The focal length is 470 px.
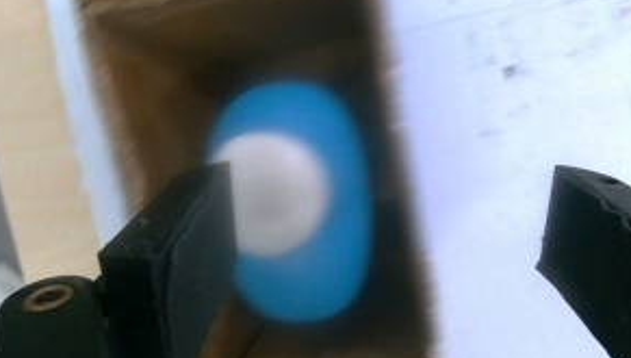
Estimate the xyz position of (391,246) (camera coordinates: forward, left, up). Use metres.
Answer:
(0.312, -0.051, -0.045)

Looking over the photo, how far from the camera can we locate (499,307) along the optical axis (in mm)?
307

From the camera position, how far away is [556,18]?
28.6 cm

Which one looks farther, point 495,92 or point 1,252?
point 1,252

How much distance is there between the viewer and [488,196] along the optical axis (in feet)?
0.99

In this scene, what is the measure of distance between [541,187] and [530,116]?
4.7 centimetres

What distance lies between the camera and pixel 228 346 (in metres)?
0.21

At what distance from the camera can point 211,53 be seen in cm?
23.6

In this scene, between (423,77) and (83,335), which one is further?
(423,77)

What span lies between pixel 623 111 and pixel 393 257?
0.567 feet

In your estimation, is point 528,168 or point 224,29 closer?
point 224,29

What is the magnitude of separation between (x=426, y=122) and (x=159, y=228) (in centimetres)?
25.1

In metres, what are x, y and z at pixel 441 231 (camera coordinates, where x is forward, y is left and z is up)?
(0.308, -0.084, -0.035)

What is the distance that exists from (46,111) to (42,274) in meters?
0.13

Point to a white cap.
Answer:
(289,202)

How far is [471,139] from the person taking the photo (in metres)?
0.30

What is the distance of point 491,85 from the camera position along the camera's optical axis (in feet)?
0.97

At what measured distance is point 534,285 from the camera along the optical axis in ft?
0.99
